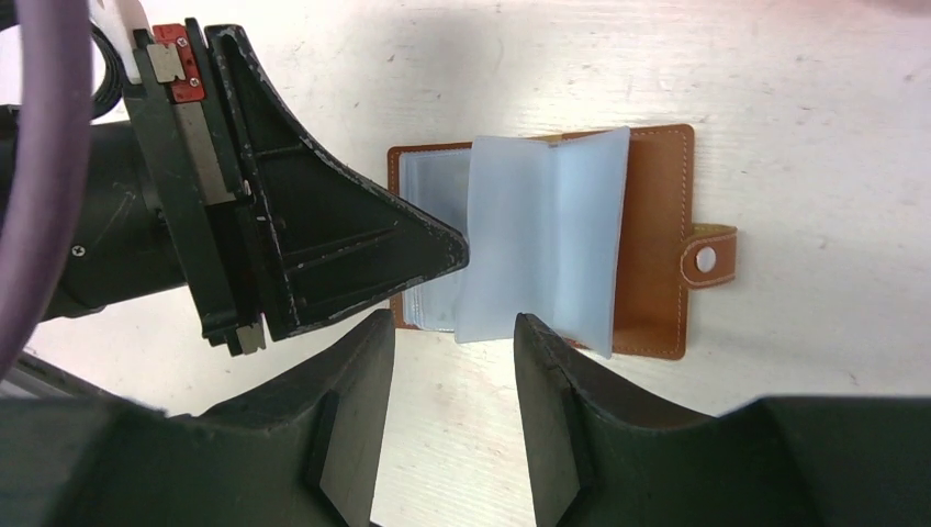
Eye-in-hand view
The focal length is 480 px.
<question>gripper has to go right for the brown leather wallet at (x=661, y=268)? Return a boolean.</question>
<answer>True</answer>
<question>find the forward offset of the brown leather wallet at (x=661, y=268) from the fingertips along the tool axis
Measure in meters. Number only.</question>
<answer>0.058</answer>
